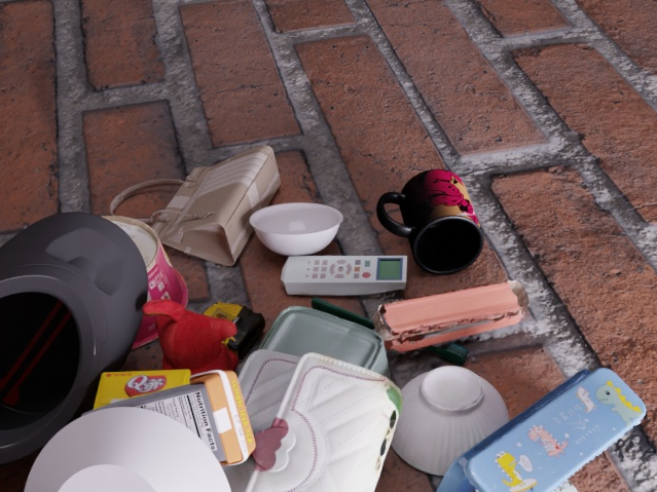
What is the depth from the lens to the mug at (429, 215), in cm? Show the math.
Opposite edges: (408, 180), (462, 270)
Physical size across the line of sight ≈ 12.2 cm
Size in the image = √((462 − 408)² + (270 − 180)²) = 105 px
Focal length ≈ 940 px
Depth = focal length × physical size ÷ size in the image = 940 × 12.2 ÷ 105 = 109.2 cm
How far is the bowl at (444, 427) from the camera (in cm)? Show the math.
Opposite edges: (397, 453), (486, 379)
Physical size across the line of sight ≈ 11.0 cm
Size in the image = √((486 − 397)² + (453 − 379)²) = 116 px
Depth = focal length × physical size ÷ size in the image = 940 × 11.0 ÷ 116 = 89.1 cm
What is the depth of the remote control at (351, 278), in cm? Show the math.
Opposite edges: (281, 275), (406, 275)
Physical size across the line of sight ≈ 14.4 cm
Size in the image = 406 − 281 = 125 px
Depth = focal length × physical size ÷ size in the image = 940 × 14.4 ÷ 125 = 108.3 cm
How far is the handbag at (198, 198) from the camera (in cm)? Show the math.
Opposite edges: (110, 213), (277, 162)
Physical size across the line of sight ≈ 22.0 cm
Size in the image = √((277 − 110)² + (213 − 162)²) = 175 px
Depth = focal length × physical size ÷ size in the image = 940 × 22.0 ÷ 175 = 118.2 cm
